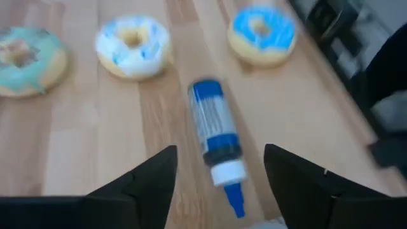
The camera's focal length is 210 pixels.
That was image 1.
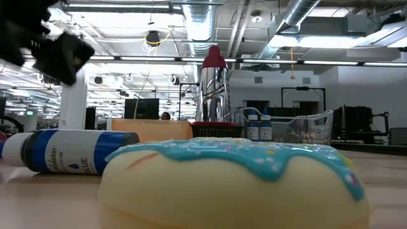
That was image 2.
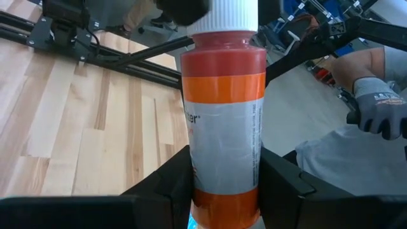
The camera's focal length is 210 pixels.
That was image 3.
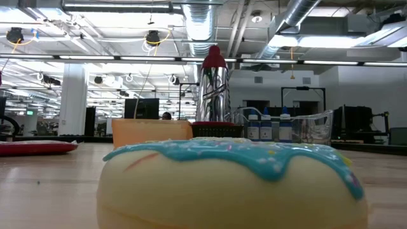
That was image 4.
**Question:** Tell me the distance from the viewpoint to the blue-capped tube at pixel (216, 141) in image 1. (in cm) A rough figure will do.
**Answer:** 17

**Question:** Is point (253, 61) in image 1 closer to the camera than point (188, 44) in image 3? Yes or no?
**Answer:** Yes.

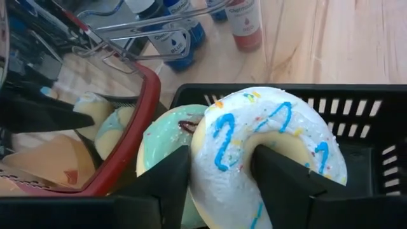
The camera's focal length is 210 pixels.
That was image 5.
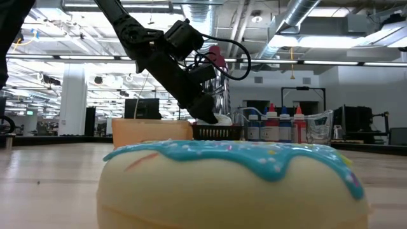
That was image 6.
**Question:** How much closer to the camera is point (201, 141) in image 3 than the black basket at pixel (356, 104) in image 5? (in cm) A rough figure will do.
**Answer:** 4

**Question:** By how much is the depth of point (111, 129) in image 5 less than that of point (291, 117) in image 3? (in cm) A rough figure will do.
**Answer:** 309

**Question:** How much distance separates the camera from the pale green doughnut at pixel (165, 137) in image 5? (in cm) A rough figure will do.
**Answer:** 12

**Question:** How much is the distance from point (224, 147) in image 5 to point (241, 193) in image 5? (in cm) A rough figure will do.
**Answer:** 2

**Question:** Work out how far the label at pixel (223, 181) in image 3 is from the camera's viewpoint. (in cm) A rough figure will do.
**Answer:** 8

